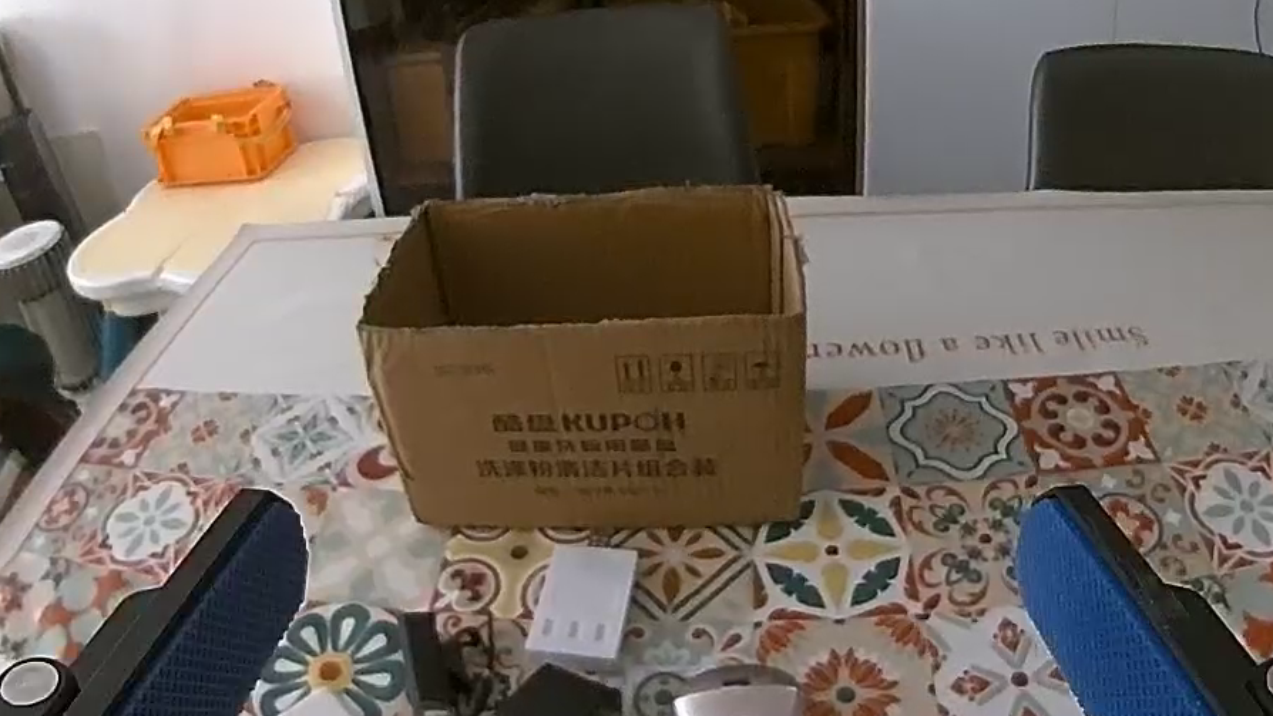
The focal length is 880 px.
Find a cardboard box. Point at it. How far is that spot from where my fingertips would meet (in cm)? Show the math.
Where the fingertips would meet: at (668, 490), depth ~ 12.9 cm
Cardboard box: at (604, 358), depth ~ 43.2 cm
Forward = object depth - fingertip depth = 43.2 - 12.9 = 30.3 cm
Right of the fingertips ~ -2.9 cm
Down from the fingertips ~ 1.8 cm
Total distance = sqrt(forward**2 + right**2 + down**2) = sqrt(30.3**2 + (-2.9)**2 + 1.8**2) = 30.5 cm
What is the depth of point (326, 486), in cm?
54.9
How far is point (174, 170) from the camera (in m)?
1.65
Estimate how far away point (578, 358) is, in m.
0.43
